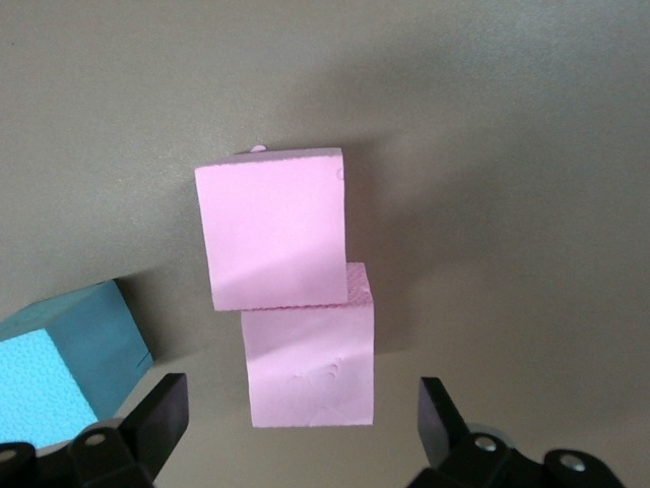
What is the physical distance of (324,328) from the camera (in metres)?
0.178

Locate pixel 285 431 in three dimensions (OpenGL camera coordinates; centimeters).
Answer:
(-2.9, -12.4, -26.5)

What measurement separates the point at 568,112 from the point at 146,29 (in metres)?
0.222

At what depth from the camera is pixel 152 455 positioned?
0.399 ft

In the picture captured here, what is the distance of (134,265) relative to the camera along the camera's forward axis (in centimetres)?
23.2

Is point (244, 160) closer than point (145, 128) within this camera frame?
Yes

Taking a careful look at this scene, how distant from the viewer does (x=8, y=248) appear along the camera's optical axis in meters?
0.229

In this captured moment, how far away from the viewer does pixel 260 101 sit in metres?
0.206

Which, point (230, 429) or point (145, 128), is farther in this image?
point (230, 429)

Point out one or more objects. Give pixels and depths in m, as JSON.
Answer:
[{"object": "light blue block", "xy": [60, 356], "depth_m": 0.180}]

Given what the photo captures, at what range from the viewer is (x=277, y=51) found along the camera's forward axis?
0.199 metres

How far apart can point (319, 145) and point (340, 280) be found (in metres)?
0.081

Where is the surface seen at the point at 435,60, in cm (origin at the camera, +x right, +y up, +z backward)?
(5.5, 9.6, -20.0)

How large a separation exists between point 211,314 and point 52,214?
0.350 ft

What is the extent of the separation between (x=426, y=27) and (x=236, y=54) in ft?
0.317

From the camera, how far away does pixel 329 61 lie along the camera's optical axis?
200 mm

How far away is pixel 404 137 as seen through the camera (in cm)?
21.0

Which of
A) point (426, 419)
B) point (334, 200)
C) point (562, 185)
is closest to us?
point (426, 419)
